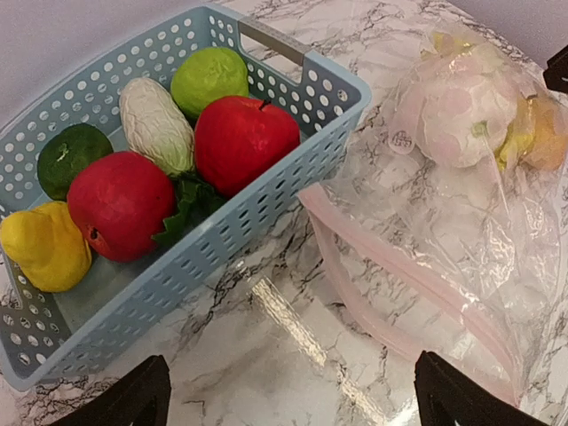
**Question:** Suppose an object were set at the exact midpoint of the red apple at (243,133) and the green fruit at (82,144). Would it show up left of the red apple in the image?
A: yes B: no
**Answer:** A

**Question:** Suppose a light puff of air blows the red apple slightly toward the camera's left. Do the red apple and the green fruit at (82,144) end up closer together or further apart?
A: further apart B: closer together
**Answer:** B

